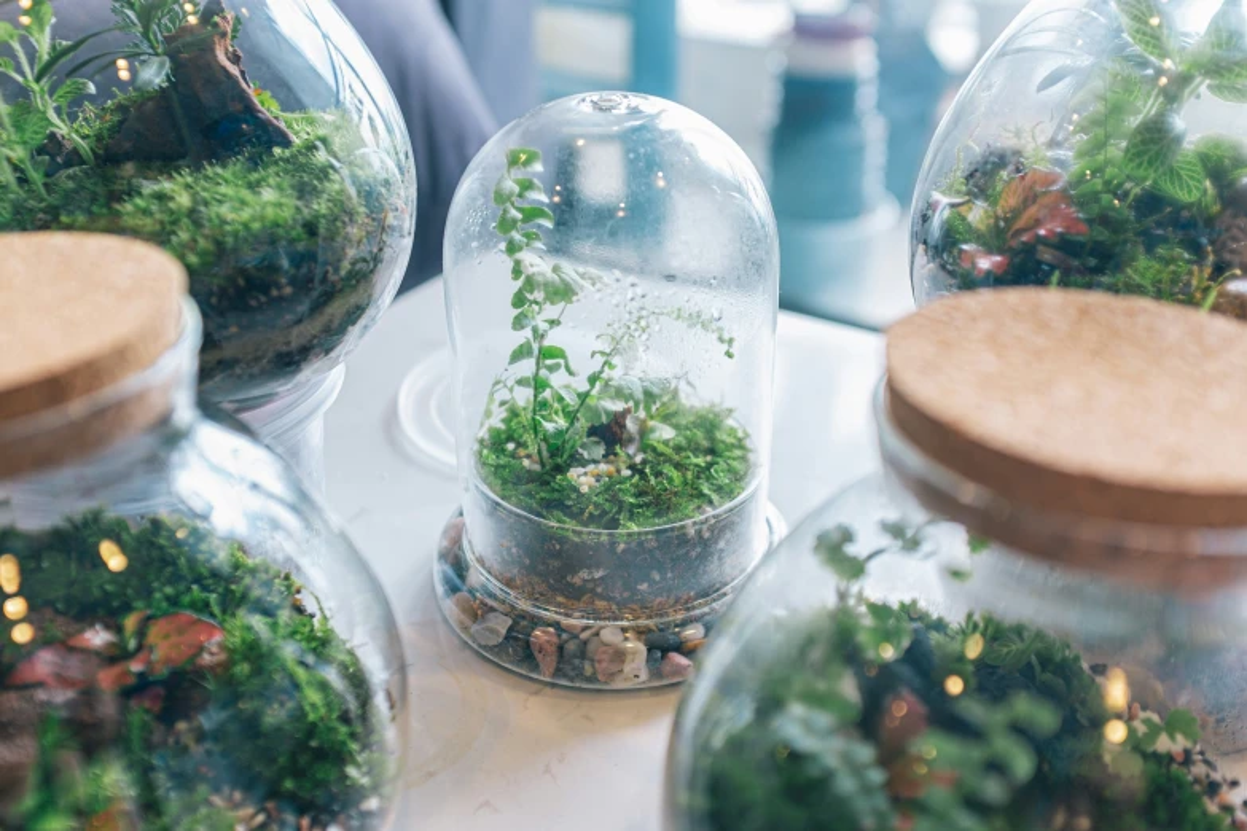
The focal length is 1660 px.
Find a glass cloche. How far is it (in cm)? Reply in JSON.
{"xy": [605, 389], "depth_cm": 50.6}
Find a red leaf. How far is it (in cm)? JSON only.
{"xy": [56, 669], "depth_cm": 38.9}
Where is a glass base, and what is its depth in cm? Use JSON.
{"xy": [574, 635], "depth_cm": 48.9}
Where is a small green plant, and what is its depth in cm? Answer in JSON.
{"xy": [599, 406], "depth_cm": 50.5}
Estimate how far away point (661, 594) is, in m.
0.491
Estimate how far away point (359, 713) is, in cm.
42.1
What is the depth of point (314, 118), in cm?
49.0
